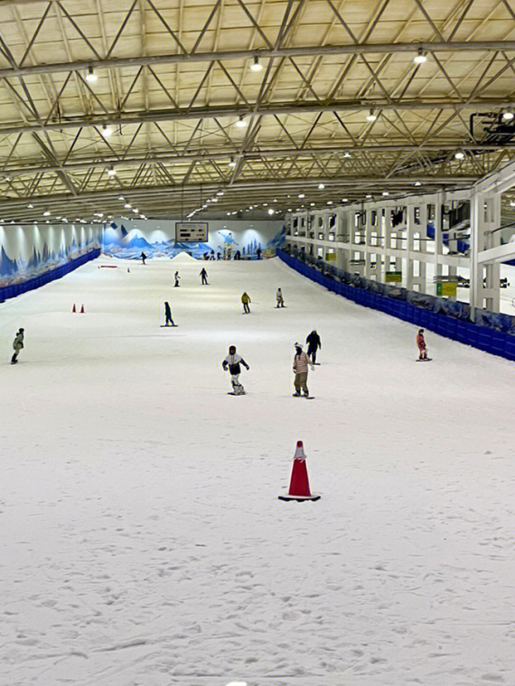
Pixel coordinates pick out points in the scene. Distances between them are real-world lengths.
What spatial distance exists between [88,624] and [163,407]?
45.6 feet

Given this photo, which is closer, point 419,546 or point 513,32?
point 419,546

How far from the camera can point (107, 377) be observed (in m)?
27.0

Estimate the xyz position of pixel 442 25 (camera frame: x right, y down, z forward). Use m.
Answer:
(4.92, -8.52, 27.51)

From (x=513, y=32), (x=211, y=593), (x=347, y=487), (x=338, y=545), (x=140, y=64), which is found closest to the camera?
(x=211, y=593)

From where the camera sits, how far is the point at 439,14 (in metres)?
26.8

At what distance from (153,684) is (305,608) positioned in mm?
1915

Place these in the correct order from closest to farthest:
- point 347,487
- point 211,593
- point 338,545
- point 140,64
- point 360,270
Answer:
point 211,593 → point 338,545 → point 347,487 → point 140,64 → point 360,270

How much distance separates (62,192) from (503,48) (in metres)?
37.2

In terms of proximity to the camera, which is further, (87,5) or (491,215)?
(491,215)

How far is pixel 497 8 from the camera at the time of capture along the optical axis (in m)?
26.6

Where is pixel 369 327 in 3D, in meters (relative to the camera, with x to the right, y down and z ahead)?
(4.73, -0.63, 42.97)

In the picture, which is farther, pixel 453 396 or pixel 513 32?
pixel 513 32

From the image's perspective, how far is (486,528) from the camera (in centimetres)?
1058

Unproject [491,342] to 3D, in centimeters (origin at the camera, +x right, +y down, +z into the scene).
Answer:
(789, 0, 3434)

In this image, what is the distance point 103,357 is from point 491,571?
24795mm

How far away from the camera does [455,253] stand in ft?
184

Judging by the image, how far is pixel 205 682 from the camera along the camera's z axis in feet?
20.3

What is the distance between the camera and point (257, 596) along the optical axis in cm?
804

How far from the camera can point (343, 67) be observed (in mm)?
31418

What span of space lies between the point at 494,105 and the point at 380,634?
2651 centimetres

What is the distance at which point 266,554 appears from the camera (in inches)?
369

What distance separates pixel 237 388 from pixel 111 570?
14279mm
